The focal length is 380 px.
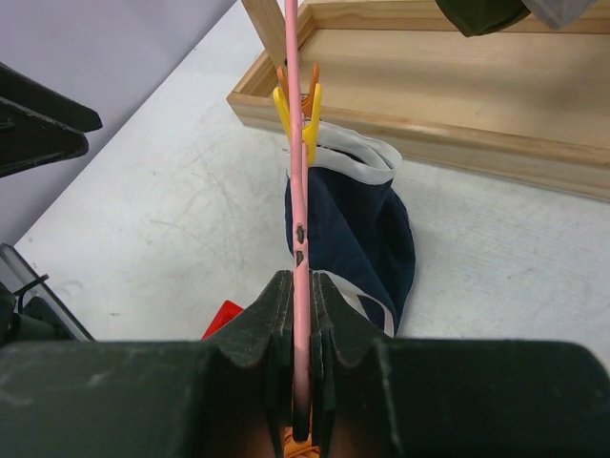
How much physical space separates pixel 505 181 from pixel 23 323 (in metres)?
0.57

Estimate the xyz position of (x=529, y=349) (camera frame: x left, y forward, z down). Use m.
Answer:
(-0.020, 0.033, 0.011)

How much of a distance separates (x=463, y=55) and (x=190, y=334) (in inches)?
19.18

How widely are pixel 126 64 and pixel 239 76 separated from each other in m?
0.23

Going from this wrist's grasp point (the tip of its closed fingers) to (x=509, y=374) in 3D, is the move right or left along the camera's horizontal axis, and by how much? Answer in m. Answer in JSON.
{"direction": "right", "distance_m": 0.020}

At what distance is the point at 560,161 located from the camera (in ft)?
1.06

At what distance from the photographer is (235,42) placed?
2.408 feet

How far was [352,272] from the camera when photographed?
0.26m

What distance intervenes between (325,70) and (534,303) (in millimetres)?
432

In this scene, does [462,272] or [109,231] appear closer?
[462,272]

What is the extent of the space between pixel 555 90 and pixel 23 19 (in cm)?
74.5

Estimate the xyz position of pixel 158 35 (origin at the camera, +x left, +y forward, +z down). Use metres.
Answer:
(0.284, 0.730, -0.377)

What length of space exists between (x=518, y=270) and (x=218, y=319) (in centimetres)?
27.0

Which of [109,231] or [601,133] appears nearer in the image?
[601,133]

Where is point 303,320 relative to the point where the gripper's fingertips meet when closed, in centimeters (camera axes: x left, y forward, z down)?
(-0.3, -4.9, 0.6)

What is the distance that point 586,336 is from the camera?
0.954ft

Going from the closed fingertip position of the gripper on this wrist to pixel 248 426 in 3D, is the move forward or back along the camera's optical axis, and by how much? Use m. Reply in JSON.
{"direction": "back", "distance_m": 0.092}

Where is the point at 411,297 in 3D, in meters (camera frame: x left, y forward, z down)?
(-0.103, 0.357, 0.066)

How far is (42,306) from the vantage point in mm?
526

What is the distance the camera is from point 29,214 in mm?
670

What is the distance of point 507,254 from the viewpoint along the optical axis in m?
0.34

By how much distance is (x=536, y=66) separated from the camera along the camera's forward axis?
1.428 ft

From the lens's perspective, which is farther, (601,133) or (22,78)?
(601,133)

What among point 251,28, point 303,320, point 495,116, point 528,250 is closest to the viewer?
point 303,320

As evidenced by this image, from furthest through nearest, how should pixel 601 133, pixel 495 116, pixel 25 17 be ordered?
1. pixel 25 17
2. pixel 495 116
3. pixel 601 133

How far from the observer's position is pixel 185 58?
0.78 meters

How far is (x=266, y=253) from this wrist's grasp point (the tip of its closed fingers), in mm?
299
